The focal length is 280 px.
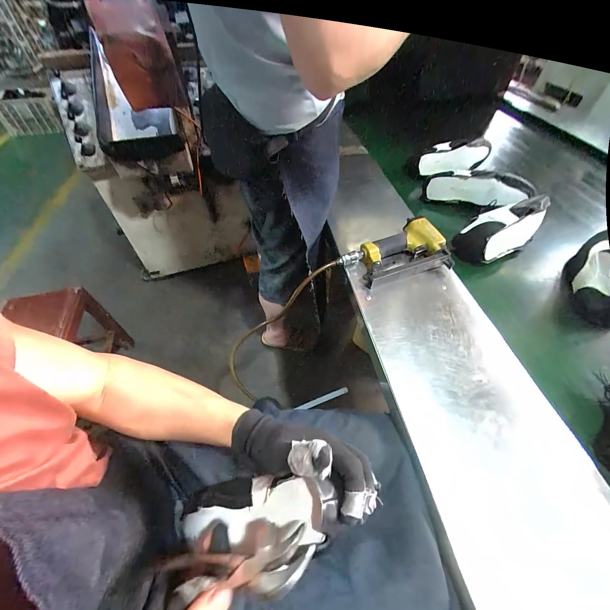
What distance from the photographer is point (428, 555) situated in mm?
324

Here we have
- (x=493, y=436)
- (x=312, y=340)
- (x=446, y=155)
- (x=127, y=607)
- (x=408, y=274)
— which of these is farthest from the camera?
(x=312, y=340)

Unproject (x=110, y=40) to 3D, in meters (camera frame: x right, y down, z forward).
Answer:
(-0.447, -0.610, 0.646)

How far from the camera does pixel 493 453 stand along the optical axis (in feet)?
1.262

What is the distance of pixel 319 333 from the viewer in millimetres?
1212

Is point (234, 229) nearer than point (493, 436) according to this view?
No

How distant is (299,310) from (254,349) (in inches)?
11.52

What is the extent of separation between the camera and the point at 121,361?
361mm

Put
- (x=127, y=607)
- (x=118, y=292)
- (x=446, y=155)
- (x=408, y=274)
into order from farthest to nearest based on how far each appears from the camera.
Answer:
(x=118, y=292), (x=446, y=155), (x=408, y=274), (x=127, y=607)

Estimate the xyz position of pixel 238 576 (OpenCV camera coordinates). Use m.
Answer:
(-0.053, 0.218, 0.226)

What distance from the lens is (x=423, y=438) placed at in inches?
16.28

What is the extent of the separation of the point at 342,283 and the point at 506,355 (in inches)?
25.93

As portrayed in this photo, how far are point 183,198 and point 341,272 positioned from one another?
0.693 m

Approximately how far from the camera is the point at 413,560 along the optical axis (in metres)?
0.318

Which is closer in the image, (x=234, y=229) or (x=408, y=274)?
(x=408, y=274)

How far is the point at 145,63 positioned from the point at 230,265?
80.6 centimetres

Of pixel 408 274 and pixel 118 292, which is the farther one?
pixel 118 292

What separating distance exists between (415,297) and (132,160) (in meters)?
0.898

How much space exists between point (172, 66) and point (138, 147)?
242 millimetres

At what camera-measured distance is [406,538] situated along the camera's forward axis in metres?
0.335

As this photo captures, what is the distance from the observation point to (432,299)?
53.8 cm

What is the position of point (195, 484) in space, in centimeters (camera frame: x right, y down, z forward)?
(-15.4, 25.4, 39.6)

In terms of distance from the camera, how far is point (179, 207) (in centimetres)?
114.6
